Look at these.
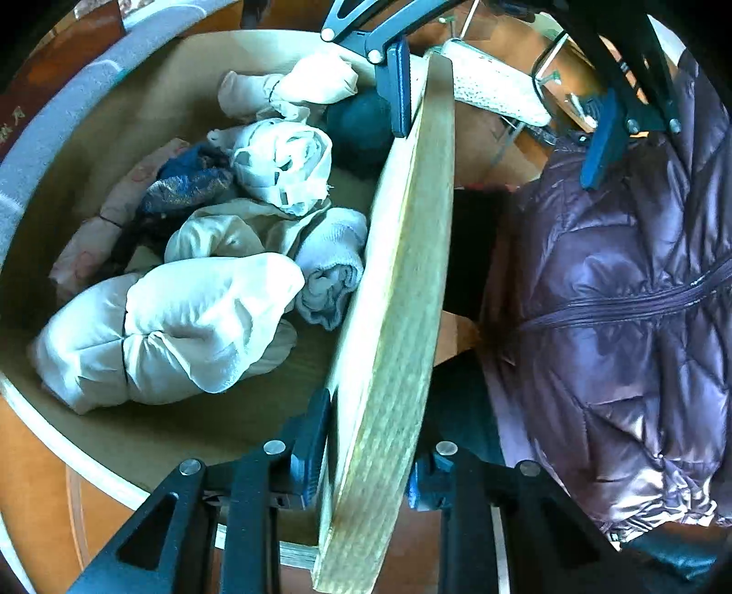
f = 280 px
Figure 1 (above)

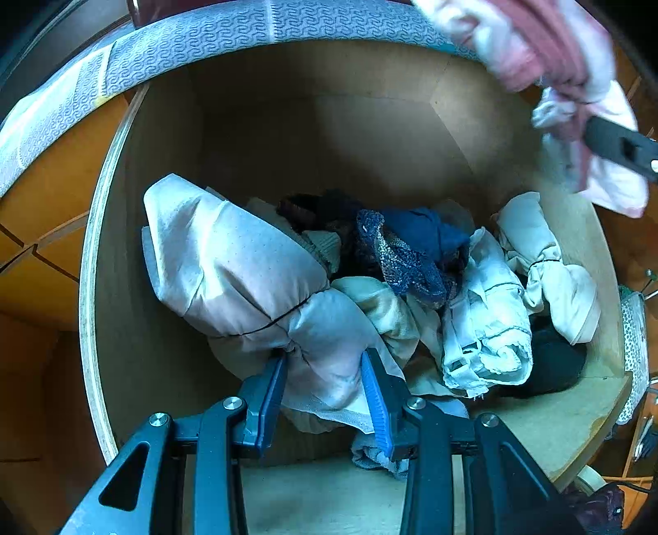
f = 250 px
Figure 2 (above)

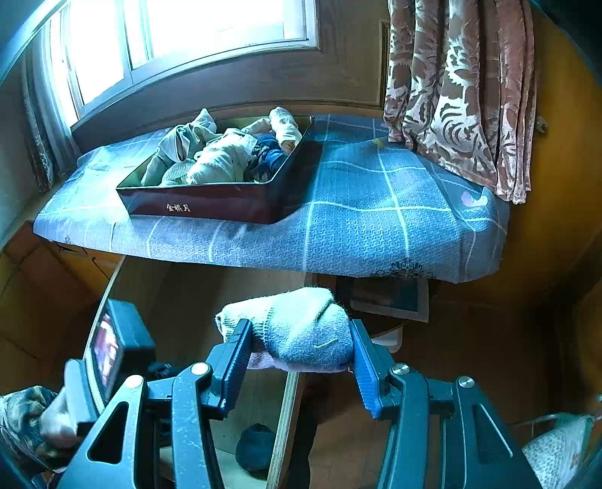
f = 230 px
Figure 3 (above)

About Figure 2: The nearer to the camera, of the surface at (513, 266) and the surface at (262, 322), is the surface at (262, 322).
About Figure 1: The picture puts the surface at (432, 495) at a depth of 6.5 centimeters.
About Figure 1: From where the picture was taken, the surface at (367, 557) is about 6.7 centimeters away.
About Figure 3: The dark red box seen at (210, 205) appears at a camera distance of 26.3 centimeters.
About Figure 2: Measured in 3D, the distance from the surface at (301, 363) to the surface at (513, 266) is 19.9 centimeters.
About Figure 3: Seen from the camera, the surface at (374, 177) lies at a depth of 32.8 centimeters.
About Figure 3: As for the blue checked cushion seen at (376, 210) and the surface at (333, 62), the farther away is the surface at (333, 62).
